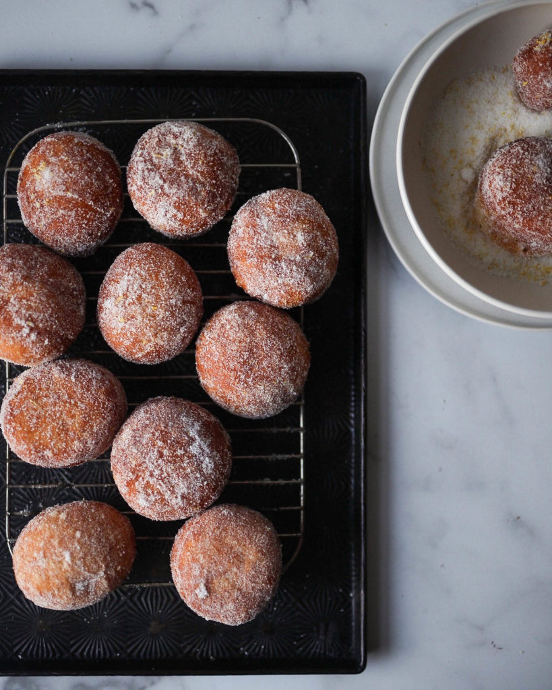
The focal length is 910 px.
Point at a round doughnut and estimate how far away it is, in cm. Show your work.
Pixel: (69, 193)
Opposite edges: (63, 132), (79, 256)
Size in pixels = √((79 - 63)² + (256 - 132)²) = 125 px
Actual size ≈ 7.8 cm
Distance from the camera = focal length × actual size / size in pixels = 910 × 7.8 / 125 = 56.8 cm
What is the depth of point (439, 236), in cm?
59.8
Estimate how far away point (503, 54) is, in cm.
59.9
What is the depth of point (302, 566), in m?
0.624
